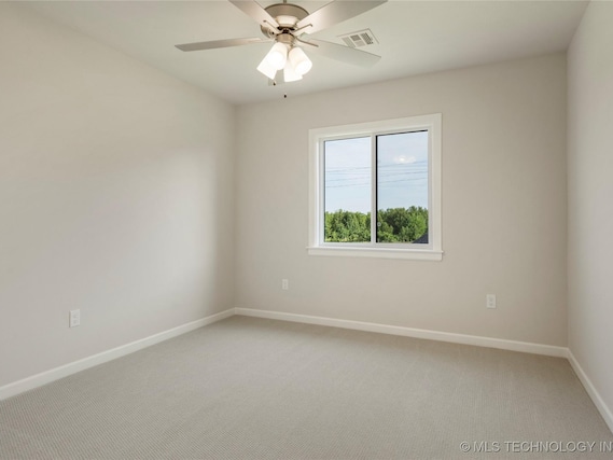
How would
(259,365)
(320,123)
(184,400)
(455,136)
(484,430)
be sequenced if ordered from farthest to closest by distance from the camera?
(320,123) → (455,136) → (259,365) → (184,400) → (484,430)

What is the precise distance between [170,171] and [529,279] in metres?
3.42

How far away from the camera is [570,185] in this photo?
2967mm

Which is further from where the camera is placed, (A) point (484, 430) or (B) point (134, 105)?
(B) point (134, 105)

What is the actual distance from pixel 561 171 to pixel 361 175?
1.82 metres

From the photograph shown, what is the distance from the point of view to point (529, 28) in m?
2.73

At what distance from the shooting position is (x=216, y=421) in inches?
84.0

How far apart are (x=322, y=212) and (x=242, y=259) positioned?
114cm

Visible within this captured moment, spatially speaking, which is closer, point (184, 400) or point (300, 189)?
point (184, 400)

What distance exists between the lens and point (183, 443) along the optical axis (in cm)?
193

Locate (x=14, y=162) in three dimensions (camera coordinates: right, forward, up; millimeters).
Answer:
(-1888, 2490, 439)

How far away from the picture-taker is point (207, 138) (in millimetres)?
4190

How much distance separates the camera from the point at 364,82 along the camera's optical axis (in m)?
3.83

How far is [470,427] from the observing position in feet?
6.73

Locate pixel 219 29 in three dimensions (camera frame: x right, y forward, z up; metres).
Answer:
(-0.63, 2.77, 1.46)

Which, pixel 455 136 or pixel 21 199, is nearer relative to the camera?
pixel 21 199

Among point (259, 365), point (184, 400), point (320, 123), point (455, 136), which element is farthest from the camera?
point (320, 123)

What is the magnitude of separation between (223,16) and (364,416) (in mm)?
2710

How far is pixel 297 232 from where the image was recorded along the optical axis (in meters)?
4.30

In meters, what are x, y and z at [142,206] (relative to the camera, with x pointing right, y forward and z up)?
(-1.47, 3.43, 0.21)

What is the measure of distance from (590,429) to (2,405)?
3374 millimetres

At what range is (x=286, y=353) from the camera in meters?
3.23

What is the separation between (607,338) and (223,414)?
2209mm
